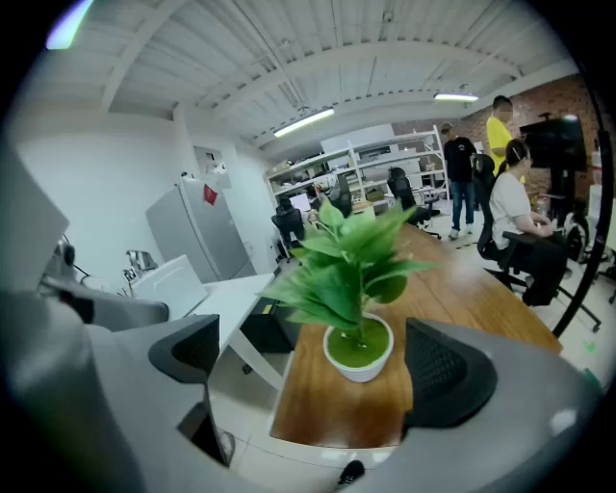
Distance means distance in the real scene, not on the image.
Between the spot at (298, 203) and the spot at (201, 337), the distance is 289.7 centimeters.
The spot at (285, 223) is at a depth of 228.8 centimeters.
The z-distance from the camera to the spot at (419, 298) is 32.2 centimeters.
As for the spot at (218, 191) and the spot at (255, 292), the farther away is the spot at (218, 191).
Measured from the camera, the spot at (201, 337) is 7.0 centimeters away.
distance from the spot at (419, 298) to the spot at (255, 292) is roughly 57.8 centimeters
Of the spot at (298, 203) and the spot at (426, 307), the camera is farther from the spot at (298, 203).
